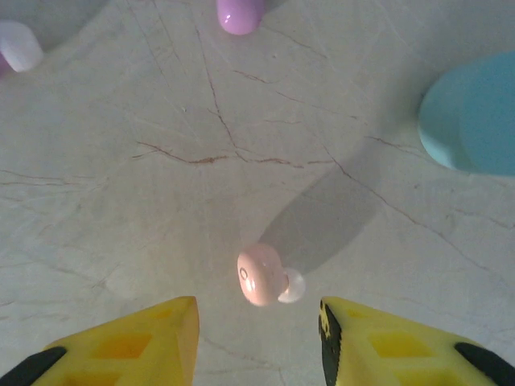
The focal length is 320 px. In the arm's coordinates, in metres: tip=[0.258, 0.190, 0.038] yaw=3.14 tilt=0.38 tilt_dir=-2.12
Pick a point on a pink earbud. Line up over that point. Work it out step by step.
Pink earbud: at (261, 276)
Going straight down, the gripper lands at: (248, 289)
Offset right in the image ≈ 0.004 m
Offset up in the image ≈ 0.004 m
Image right, in the arm's axes = (cos(yaw), sin(yaw)) = (cos(3.14), sin(3.14)) = (-1.000, 0.002)
Image up, in the arm's axes = (-sin(yaw), cos(yaw)) = (-0.002, -1.000)
Move = offset right * image right + offset up * image up = 0.004 * (-1.000, 0.002) + 0.004 * (-0.002, -1.000) = (-0.004, -0.004) m
Goal = tip + move = (0.258, 0.190) + (-0.004, -0.004) = (0.254, 0.186) m
Distance to move = sqrt((-0.004)^2 + (-0.004)^2) = 0.006 m
Lined up already (within 0.02 m)? 0.006 < 0.02, so yes
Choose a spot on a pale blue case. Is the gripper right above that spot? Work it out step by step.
Pale blue case: at (475, 112)
Going straight down, the gripper lands at: (248, 289)
Offset right in the image ≈ 0.068 m
Offset up in the image ≈ 0.058 m
Image right, in the arm's axes = (cos(yaw), sin(yaw)) = (cos(3.14), sin(3.14)) = (-1.000, 0.002)
Image up, in the arm's axes = (-sin(yaw), cos(yaw)) = (-0.002, -1.000)
Move = offset right * image right + offset up * image up = 0.068 * (-1.000, 0.002) + 0.058 * (-0.002, -1.000) = (-0.068, -0.058) m
Goal = tip + move = (0.258, 0.190) + (-0.068, -0.058) = (0.190, 0.132) m
Distance to move = sqrt((-0.068)^2 + (-0.058)^2) = 0.089 m
Lined up (within 0.02 m)? 0.089 >= 0.02, so no
